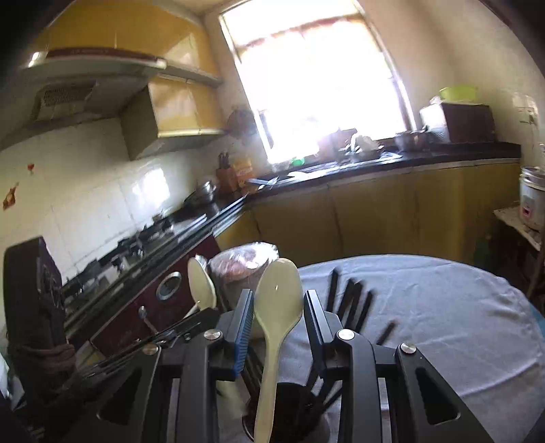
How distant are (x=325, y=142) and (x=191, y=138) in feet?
3.00

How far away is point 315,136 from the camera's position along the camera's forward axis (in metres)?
1.39

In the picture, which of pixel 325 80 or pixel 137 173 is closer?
pixel 137 173

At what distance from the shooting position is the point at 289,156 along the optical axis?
1.55m

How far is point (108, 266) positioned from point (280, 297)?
0.97 m

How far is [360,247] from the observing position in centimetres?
102.7

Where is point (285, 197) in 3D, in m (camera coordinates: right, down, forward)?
(0.048, -0.212, 1.037)

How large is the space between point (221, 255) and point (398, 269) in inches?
16.21

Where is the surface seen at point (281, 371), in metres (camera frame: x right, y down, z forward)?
(0.009, 0.222, 0.304)

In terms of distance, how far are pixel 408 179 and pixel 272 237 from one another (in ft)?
2.54

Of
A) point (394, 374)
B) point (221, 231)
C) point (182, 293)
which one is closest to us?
point (394, 374)

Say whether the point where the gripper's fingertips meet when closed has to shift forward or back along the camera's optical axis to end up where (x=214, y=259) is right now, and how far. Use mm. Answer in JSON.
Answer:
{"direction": "forward", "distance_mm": 290}

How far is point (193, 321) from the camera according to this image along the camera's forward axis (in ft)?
0.47

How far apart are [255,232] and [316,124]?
79.0 cm

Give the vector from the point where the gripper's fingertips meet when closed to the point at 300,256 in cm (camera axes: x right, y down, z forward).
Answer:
(13.4, 5.4, 102.0)

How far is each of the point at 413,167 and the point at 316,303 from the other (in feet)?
3.24

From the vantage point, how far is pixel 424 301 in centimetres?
31.9

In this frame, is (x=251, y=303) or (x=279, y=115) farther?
(x=279, y=115)

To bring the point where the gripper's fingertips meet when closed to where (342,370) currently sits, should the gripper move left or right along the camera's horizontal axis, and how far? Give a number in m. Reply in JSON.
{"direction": "right", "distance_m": 0.024}

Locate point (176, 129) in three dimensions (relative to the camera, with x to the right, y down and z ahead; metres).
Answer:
(-0.562, -0.627, 0.970)

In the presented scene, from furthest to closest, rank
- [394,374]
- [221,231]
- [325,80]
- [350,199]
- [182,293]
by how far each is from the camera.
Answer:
[325,80], [350,199], [221,231], [182,293], [394,374]

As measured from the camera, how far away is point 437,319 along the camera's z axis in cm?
26.9

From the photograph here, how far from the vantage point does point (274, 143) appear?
153.3cm

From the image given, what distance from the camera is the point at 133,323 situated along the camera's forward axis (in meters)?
0.41

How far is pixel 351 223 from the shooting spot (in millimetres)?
990

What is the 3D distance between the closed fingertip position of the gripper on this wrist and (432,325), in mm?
321
